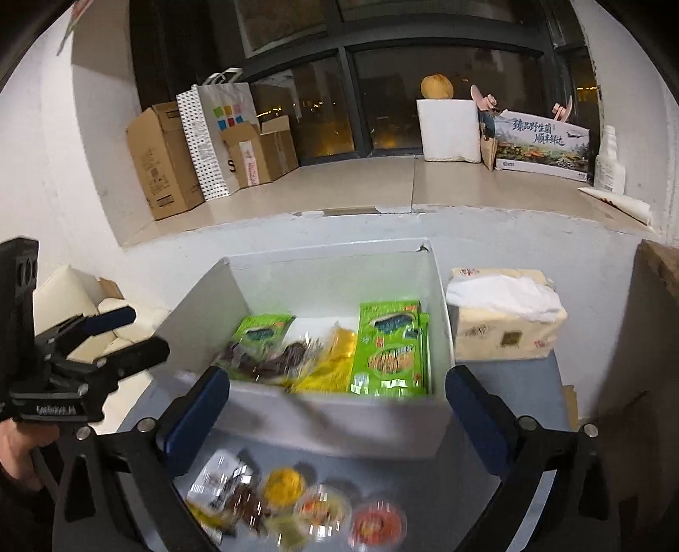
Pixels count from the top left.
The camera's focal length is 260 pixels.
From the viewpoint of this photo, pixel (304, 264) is 13.4 inches away.
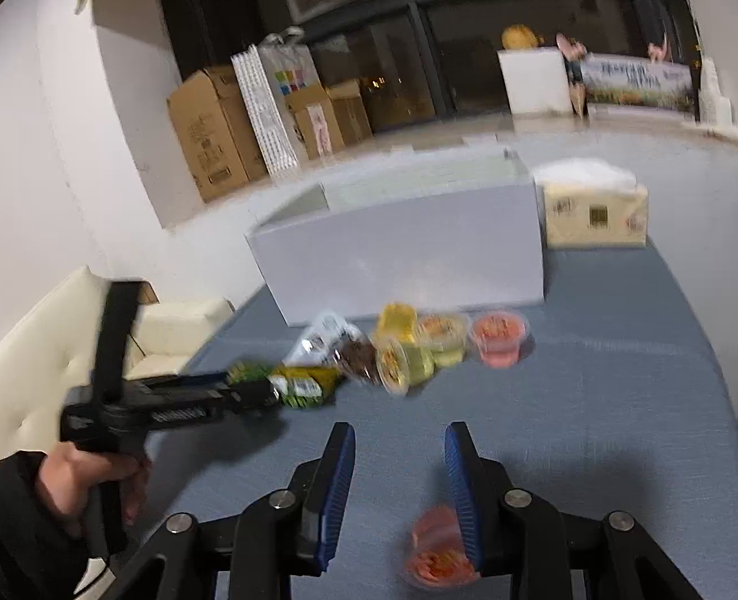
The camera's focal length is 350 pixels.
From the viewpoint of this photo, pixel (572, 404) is 7.8 inches away.
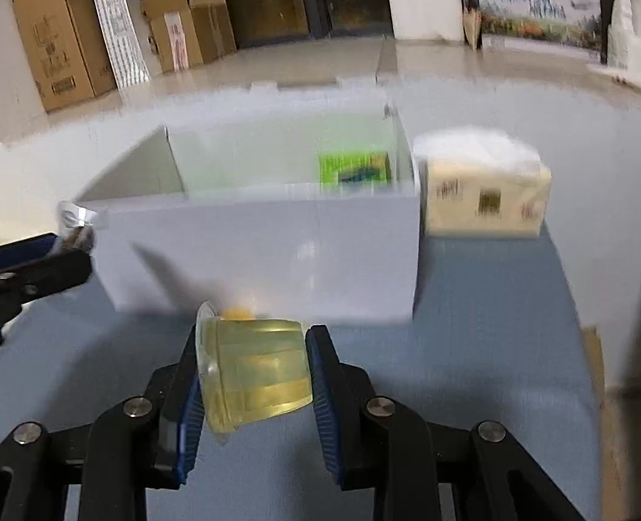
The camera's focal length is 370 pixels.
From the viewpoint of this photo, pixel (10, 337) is 11.9 inches away.
